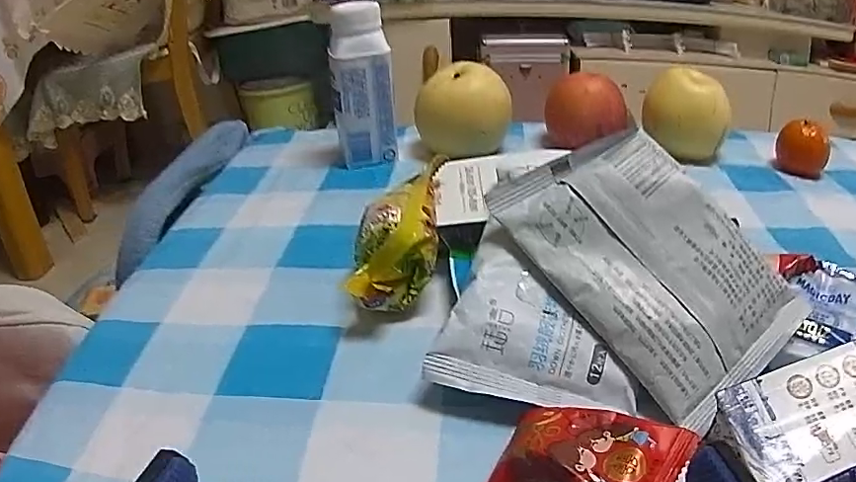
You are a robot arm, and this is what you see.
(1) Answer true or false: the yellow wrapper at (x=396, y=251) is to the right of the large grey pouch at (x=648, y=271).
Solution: False.
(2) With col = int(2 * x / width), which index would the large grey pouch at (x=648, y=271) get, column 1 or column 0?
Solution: Column 1.
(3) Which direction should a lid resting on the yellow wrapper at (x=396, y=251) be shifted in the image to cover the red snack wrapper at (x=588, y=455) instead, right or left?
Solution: Right.
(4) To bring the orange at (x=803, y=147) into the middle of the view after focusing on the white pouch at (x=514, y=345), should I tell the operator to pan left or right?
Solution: Right.
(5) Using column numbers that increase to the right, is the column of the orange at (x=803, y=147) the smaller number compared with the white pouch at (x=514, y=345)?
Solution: No.
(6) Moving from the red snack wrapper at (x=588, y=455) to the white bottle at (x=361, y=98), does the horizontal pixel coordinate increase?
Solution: No.
